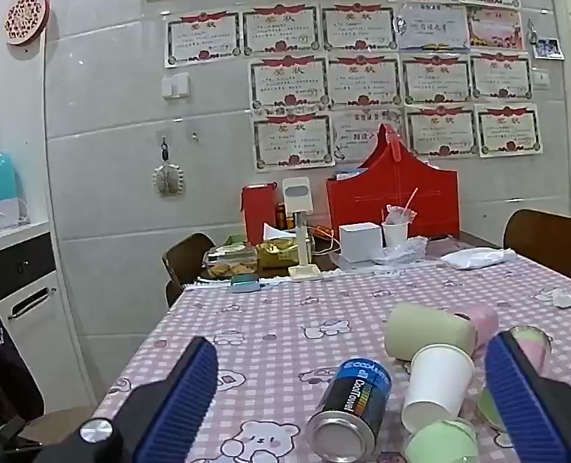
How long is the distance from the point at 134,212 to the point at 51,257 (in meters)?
0.398

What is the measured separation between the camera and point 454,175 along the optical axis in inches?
51.59

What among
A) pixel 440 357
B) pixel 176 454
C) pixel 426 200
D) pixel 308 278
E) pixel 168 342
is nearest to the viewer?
pixel 176 454

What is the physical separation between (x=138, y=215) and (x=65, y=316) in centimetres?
51.7

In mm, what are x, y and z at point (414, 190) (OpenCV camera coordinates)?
(393, -125, 1306)

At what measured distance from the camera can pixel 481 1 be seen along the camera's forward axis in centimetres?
140.0

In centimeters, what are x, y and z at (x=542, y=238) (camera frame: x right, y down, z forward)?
(70.3, 2.1, 106.0)

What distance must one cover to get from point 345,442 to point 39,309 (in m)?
1.407

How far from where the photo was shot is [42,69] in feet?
4.727

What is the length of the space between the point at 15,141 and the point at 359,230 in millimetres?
1366

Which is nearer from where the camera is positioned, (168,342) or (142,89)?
(168,342)

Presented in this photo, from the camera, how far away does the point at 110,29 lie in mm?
1442

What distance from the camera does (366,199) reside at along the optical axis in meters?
1.325

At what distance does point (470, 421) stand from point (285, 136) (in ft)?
4.049

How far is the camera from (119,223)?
1.551 m

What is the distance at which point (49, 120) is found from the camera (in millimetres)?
1495

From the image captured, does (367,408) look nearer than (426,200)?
Yes

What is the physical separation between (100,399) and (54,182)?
0.901m

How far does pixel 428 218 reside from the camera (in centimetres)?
132.2

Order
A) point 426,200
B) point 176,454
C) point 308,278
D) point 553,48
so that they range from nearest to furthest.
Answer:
point 176,454 → point 308,278 → point 426,200 → point 553,48

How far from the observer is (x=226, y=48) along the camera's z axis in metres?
1.453

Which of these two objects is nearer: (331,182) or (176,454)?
(176,454)

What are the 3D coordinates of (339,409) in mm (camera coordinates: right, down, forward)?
(44, 157, 363)
